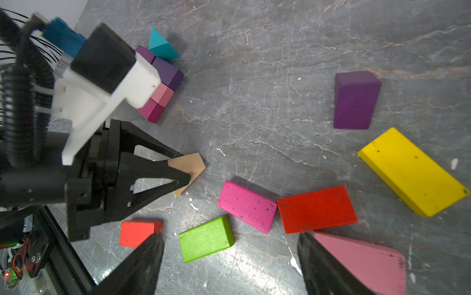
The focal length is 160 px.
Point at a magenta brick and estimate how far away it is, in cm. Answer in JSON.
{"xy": [247, 205], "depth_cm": 17.0}
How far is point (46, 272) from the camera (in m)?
0.288
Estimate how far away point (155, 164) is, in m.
0.159
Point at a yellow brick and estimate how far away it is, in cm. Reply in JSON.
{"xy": [383, 152], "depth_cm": 13.7}
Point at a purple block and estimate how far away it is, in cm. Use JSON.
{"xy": [357, 85], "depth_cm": 14.2}
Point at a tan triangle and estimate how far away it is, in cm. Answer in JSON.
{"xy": [189, 163], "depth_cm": 20.6}
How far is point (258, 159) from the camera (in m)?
0.191
